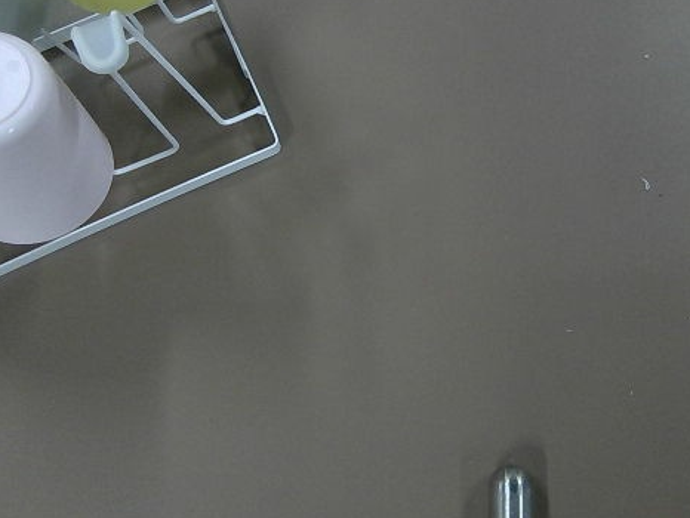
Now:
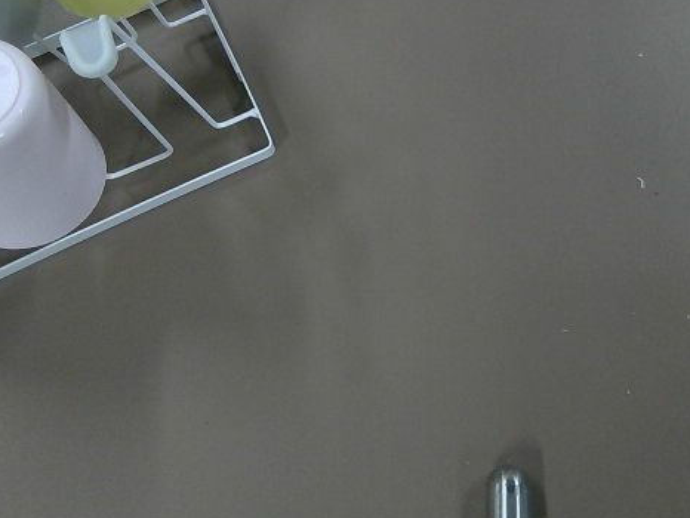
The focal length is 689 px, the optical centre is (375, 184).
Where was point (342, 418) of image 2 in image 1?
[346, 415]
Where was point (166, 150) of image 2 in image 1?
[172, 146]
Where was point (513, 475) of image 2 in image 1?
[516, 475]
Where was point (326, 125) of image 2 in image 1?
[332, 122]
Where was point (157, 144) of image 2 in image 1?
[164, 140]
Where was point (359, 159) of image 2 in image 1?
[364, 157]
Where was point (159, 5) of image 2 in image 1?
[166, 0]
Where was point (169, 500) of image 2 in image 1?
[172, 496]
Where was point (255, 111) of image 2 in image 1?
[261, 108]
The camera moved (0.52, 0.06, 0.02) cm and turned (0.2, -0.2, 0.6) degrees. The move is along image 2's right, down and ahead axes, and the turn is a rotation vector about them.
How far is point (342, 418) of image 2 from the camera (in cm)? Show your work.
In image 1: (346, 415)
Lens distortion: small
Without the rotation = (346, 415) rotated by (-0.2, 0.2, -0.6) degrees = (351, 418)
Shift in x = 351 - 342 = 9 px, too small to triangulate
Estimated depth ≈ 39.4 cm
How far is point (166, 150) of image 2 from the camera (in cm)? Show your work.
In image 1: (172, 146)
Lens distortion: small
Without the rotation = (172, 146) rotated by (-0.2, 0.2, -0.6) degrees = (174, 151)
Shift in x = 174 - 166 = 8 px, too small to triangulate
Estimated depth ≈ 43.4 cm
